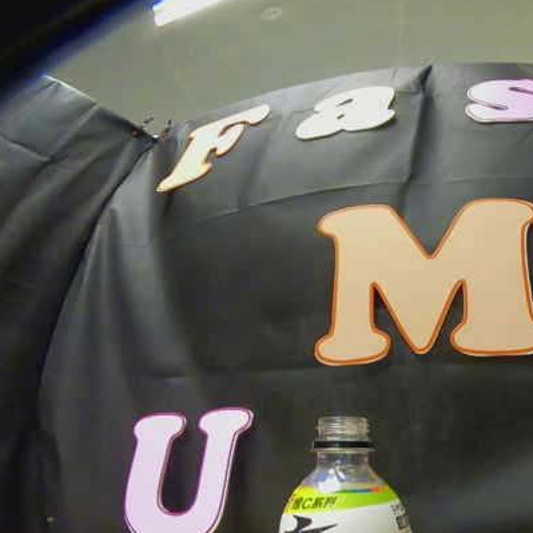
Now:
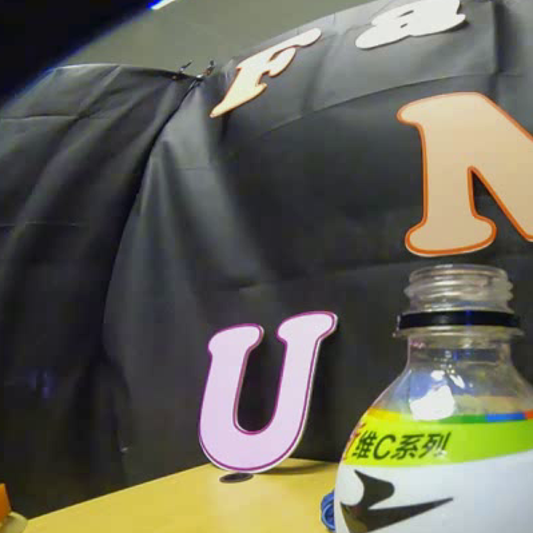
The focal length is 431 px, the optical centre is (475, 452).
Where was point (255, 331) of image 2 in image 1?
[179, 421]
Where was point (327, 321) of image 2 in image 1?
[244, 417]
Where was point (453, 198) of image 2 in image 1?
[356, 311]
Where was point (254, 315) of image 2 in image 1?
[178, 405]
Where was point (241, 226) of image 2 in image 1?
[173, 317]
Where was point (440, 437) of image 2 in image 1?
[331, 504]
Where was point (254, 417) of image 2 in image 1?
[176, 500]
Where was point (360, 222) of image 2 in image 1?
[277, 326]
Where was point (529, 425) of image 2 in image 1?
[373, 498]
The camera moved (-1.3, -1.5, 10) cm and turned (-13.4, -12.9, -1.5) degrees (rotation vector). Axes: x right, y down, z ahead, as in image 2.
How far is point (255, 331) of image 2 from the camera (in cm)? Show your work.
Match in image 1: (179, 421)
Lens distortion: too large to triangulate
Depth by eye ≈ 68.1 cm
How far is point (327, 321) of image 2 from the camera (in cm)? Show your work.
Match in image 1: (244, 417)
Lens distortion: too large to triangulate
Depth by eye ≈ 62.2 cm
